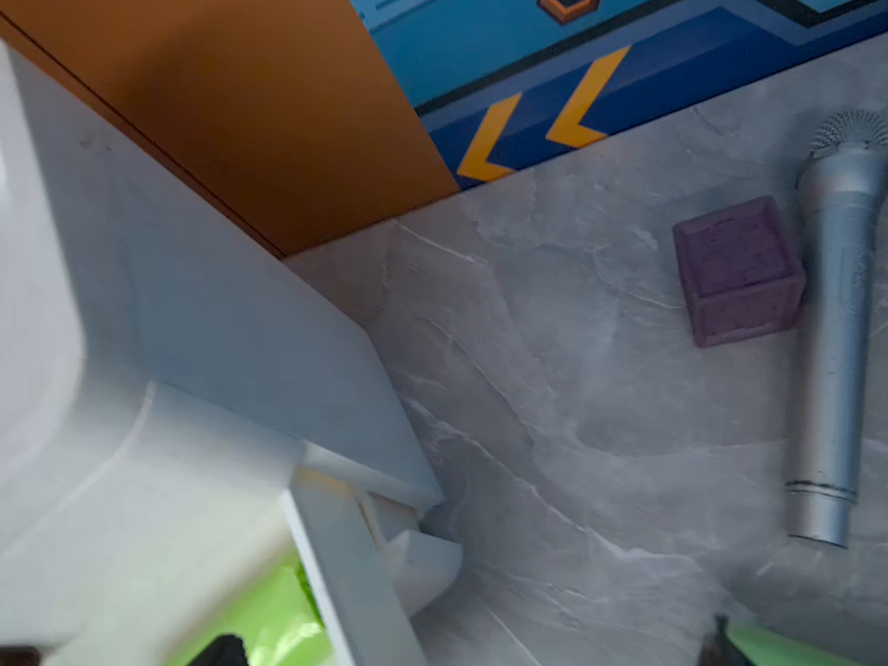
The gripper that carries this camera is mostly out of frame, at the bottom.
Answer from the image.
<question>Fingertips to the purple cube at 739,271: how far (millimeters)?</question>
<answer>265 millimeters.</answer>
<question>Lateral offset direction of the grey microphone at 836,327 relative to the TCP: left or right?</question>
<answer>Right.</answer>
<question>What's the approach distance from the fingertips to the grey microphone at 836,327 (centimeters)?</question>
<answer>19.5 centimeters.</answer>
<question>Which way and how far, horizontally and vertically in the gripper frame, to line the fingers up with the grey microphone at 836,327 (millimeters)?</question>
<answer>Right: 192 millimeters, down: 21 millimeters.</answer>
